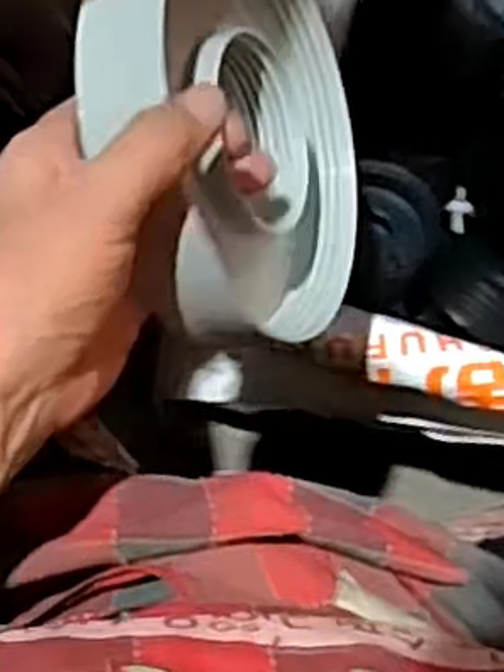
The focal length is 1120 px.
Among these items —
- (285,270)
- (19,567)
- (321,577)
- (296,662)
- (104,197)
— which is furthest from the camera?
(285,270)

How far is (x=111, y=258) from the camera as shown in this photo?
332mm

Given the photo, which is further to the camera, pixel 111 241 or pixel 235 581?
pixel 235 581

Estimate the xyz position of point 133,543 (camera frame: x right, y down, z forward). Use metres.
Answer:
(-0.044, 0.076, 0.407)

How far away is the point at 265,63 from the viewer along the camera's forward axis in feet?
1.486

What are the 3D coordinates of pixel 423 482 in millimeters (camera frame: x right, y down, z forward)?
(124, 106, 807)

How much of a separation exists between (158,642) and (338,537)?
155mm

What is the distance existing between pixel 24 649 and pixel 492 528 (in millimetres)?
267

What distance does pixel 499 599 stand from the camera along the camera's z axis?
452 mm

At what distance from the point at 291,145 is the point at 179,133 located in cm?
12.8

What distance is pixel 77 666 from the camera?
0.270m

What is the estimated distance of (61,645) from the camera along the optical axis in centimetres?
28.1

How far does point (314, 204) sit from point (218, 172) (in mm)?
100

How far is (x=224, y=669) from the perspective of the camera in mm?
281

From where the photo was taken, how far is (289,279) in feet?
1.624

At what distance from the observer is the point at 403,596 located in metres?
0.457

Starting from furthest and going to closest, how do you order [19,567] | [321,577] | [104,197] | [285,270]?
1. [285,270]
2. [321,577]
3. [19,567]
4. [104,197]

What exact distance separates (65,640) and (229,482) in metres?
0.158

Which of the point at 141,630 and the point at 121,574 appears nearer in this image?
the point at 141,630

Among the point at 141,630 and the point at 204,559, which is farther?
the point at 204,559

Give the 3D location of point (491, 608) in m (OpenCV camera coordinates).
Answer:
(0.098, 0.112, 0.452)

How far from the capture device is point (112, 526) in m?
0.411

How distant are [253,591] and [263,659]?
0.430 feet
